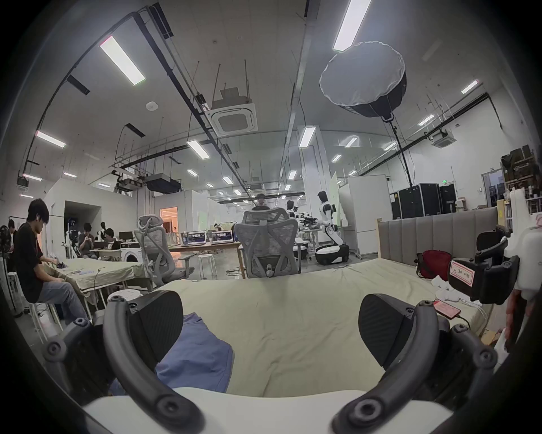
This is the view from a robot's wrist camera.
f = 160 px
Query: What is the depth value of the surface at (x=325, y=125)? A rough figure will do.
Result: 6.1m
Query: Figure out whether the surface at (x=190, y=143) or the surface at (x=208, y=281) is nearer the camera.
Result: the surface at (x=208, y=281)
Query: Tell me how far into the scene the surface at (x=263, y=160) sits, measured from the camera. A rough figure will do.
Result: 8.0m
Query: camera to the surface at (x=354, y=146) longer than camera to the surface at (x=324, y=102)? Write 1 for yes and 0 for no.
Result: 1
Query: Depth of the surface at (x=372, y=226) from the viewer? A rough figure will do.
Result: 3.1m
